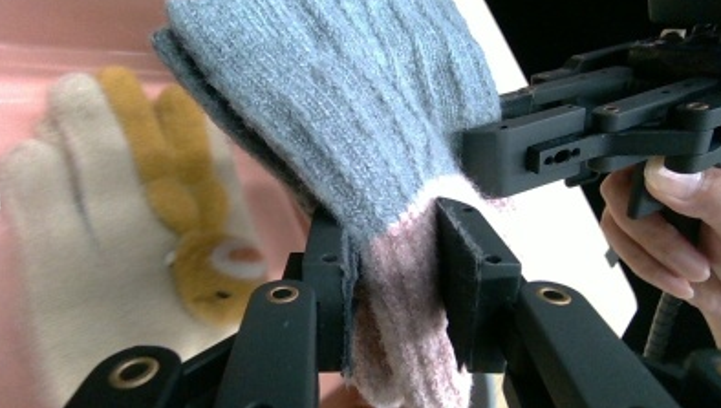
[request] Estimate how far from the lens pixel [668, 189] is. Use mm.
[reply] 143 mm
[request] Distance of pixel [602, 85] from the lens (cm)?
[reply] 16.4 cm
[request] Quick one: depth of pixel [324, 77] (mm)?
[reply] 94 mm
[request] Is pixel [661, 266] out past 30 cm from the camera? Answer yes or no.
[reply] no
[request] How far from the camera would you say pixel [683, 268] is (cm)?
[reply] 18.0 cm
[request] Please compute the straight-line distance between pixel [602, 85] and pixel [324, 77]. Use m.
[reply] 0.131 m
